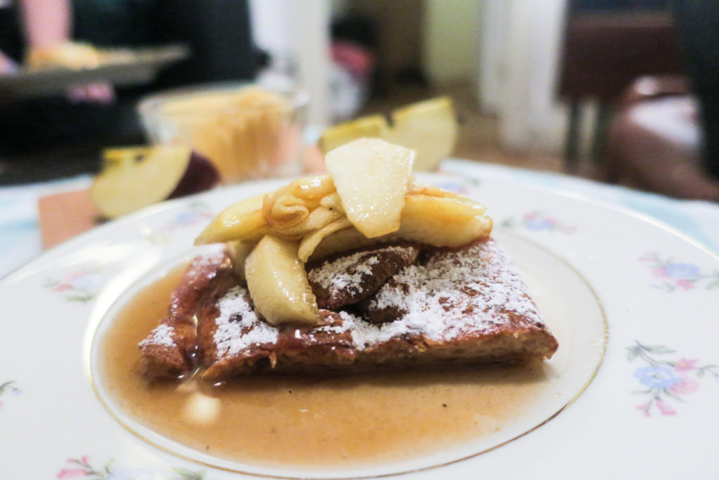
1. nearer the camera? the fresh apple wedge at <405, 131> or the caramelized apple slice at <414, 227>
the caramelized apple slice
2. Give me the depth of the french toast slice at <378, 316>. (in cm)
19.3 centimeters
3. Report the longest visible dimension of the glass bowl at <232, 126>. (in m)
0.091 meters
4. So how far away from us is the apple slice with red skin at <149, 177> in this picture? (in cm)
30.9 centimeters
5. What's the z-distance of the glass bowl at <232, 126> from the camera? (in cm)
34.6 centimeters
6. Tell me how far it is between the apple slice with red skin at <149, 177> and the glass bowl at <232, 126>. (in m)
0.057 meters
